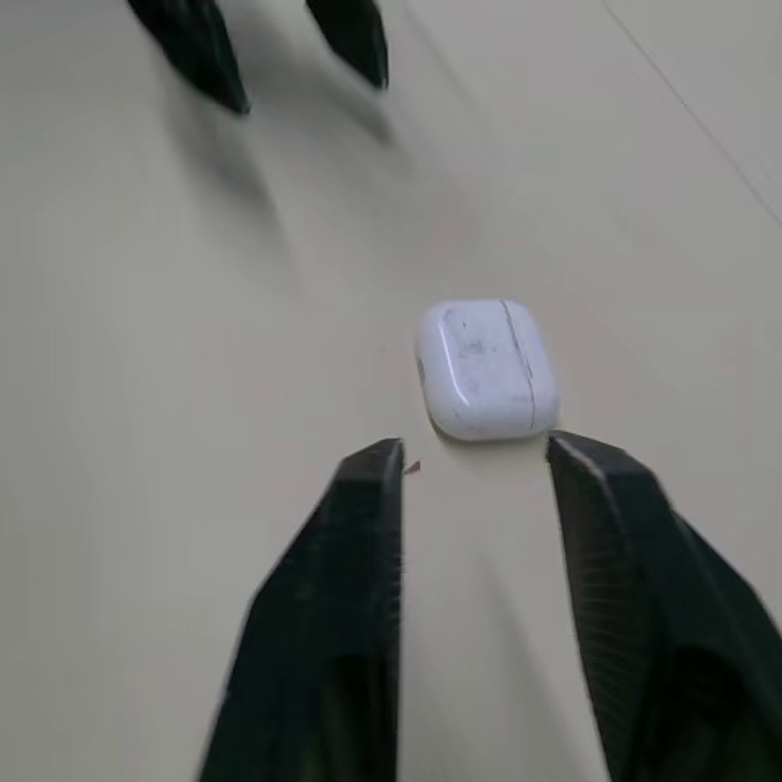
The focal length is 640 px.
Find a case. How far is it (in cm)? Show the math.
Position in the image: (486, 369)
Edges: (420, 381), (549, 360)
Apparent size = sqrt((549 - 420)**2 + (381 - 360)**2) = 131 px
Physical size ~ 4.2 cm
Distance from the camera = focal length * physical size / apparent size = 640 * 4.2 / 131 = 20.5 cm
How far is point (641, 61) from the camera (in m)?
0.365
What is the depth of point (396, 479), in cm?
8.1
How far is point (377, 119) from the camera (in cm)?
27.9
